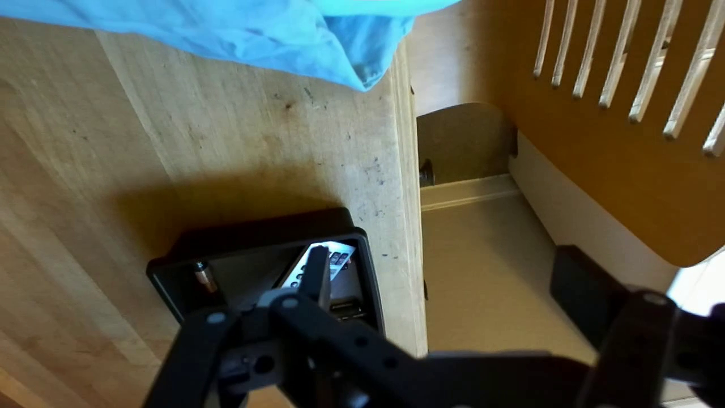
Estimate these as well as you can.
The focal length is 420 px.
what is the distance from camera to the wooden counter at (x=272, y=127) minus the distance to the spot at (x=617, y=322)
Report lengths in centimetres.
19.3 cm
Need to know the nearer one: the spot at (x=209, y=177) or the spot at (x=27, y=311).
the spot at (x=209, y=177)
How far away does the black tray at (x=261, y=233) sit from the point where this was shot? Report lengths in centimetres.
32.2 cm
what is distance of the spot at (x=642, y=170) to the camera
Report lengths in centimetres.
42.8 cm
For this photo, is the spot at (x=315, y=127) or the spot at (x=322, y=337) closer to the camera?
the spot at (x=322, y=337)
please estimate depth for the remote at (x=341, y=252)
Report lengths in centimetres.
32.8 cm
